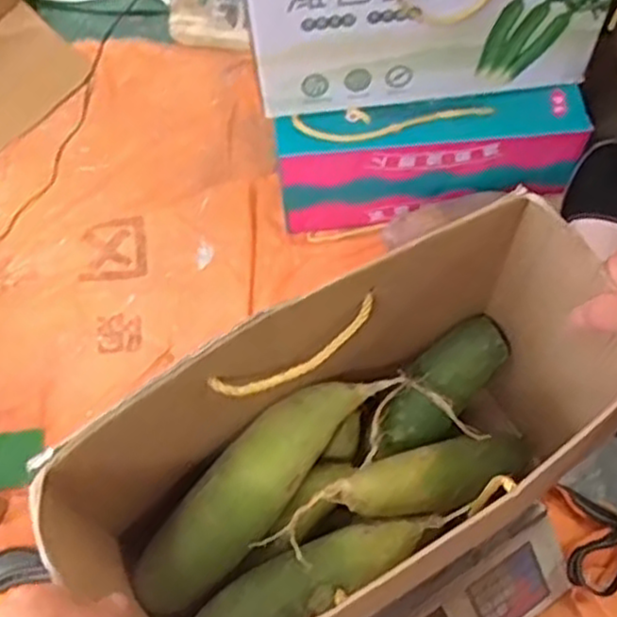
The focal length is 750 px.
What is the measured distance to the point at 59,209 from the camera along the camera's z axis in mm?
960

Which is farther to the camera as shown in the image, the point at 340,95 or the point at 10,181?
the point at 10,181

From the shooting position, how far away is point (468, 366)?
586 millimetres

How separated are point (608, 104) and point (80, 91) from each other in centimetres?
66.7

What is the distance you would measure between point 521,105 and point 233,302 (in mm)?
385

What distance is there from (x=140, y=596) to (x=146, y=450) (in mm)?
115

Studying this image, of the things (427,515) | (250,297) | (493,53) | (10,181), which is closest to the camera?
(427,515)

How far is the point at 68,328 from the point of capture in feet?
2.912

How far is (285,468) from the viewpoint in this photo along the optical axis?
20.38 inches

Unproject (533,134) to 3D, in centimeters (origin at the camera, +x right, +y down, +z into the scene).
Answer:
(24.5, -18.6, 82.5)

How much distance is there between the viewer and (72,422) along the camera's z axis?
0.831m

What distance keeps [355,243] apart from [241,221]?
0.456 feet

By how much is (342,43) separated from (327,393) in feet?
1.254

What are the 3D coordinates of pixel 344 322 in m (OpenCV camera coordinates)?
(0.025, 0.010, 0.500)

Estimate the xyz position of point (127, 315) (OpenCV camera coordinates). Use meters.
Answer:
(-0.208, 0.011, 0.888)

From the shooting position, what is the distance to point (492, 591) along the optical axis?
663mm

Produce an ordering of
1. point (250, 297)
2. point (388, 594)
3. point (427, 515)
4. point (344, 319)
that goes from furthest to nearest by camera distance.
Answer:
point (250, 297) > point (427, 515) > point (344, 319) > point (388, 594)

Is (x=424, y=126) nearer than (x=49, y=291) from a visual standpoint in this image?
Yes

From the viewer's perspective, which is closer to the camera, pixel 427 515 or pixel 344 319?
pixel 344 319

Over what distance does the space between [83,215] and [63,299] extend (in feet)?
0.366

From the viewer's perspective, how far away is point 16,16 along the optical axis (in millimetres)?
1103

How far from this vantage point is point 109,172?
970 mm

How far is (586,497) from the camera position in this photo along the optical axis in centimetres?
75.6
